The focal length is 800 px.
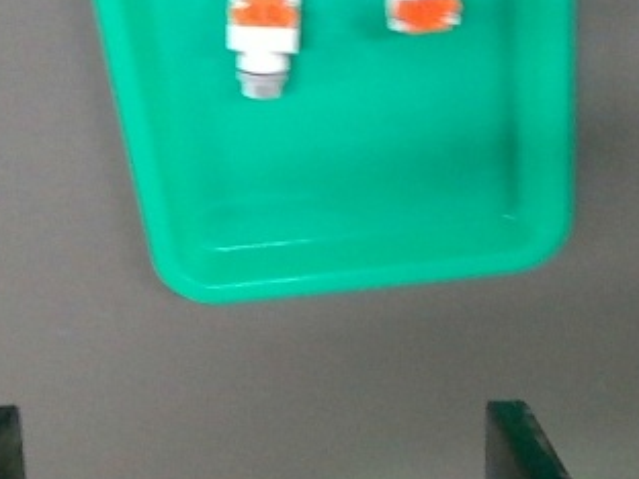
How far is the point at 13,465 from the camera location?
0.499ft

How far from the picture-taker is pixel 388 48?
0.471 metres

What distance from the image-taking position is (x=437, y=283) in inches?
21.68

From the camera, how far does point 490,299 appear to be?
558 millimetres

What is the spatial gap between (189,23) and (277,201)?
0.128 metres

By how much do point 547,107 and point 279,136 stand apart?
16.3 centimetres

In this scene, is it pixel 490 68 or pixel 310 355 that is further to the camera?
pixel 310 355

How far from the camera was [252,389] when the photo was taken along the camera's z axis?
23.26 inches

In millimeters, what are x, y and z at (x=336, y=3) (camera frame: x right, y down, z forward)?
(10, -140, 457)

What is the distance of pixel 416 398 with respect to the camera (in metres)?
0.596

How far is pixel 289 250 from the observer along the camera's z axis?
1.735ft

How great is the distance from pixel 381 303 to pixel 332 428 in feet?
0.373

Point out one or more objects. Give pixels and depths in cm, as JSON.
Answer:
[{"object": "green tray", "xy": [343, 250], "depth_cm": 52.5}]

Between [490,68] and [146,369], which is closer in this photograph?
[490,68]

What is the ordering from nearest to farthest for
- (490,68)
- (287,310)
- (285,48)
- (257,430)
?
1. (285,48)
2. (490,68)
3. (287,310)
4. (257,430)

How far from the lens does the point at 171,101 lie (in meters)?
0.479

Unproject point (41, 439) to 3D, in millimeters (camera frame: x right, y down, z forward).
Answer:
(-208, 149, 610)

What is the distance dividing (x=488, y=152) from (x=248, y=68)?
163 mm
